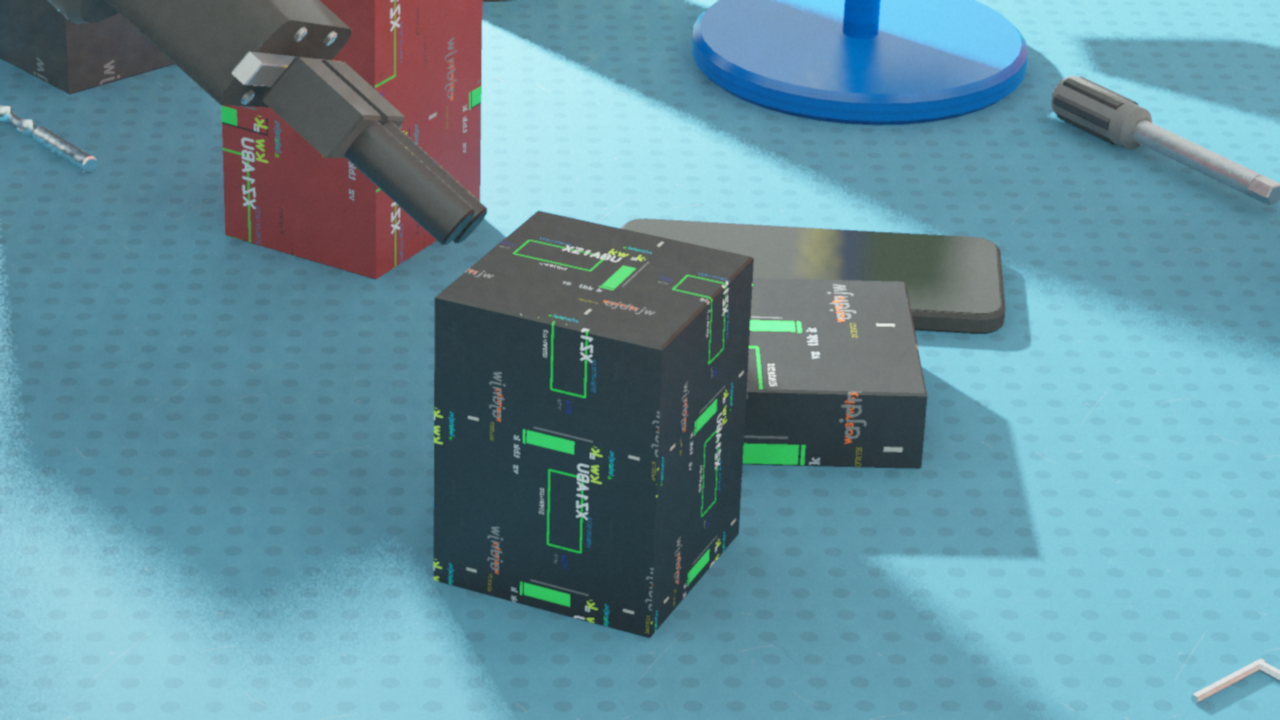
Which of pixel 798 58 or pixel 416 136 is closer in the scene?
pixel 416 136

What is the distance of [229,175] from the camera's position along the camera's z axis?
1.185m

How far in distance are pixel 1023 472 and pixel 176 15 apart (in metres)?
0.318

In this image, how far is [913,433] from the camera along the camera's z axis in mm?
1049

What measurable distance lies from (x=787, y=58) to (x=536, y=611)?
0.435 m

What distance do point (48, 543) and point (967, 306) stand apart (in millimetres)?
348

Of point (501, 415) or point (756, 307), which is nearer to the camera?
point (501, 415)

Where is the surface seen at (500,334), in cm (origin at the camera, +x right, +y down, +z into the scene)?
(-4.1, -0.7, 93.2)

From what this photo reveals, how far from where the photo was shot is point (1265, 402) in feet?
3.629

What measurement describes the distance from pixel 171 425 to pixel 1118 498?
315 mm

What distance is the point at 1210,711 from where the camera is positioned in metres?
0.931

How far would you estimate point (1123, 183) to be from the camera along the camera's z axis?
4.168ft

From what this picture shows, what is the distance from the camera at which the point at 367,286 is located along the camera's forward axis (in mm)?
1164

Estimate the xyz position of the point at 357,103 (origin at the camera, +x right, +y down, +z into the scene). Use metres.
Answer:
(-0.086, -0.078, 0.972)

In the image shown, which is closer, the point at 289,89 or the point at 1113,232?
the point at 289,89

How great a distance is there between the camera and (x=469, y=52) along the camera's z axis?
3.888 feet

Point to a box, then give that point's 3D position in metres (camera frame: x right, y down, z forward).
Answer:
(833, 376), at (0.064, 0.005, 1.051)

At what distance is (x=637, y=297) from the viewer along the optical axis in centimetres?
93.9
